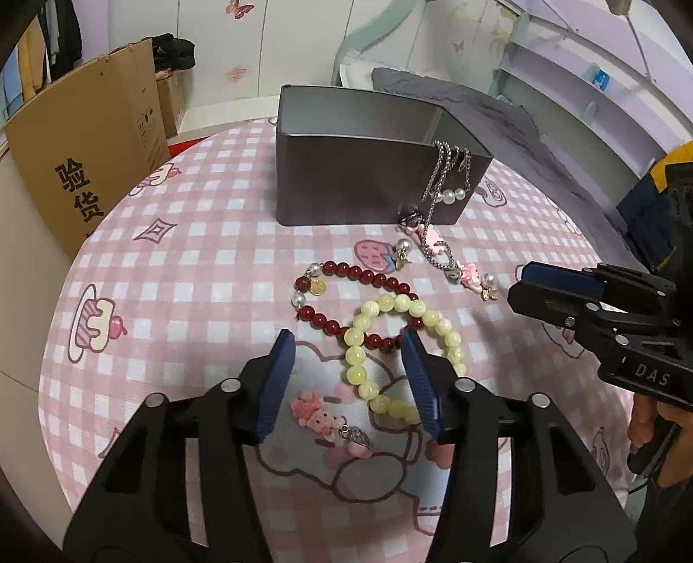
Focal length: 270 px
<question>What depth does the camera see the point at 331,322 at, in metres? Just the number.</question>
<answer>0.134</answer>
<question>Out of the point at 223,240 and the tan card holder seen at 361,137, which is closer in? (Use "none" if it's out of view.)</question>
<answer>none</answer>
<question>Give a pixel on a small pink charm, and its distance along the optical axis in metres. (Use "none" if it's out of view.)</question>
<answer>322,418, 0.107 m</answer>
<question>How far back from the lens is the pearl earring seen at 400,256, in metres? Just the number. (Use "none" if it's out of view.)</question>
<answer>0.170</answer>
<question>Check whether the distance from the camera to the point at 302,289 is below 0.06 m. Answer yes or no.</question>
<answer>No</answer>
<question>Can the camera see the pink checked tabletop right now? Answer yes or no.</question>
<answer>Yes</answer>
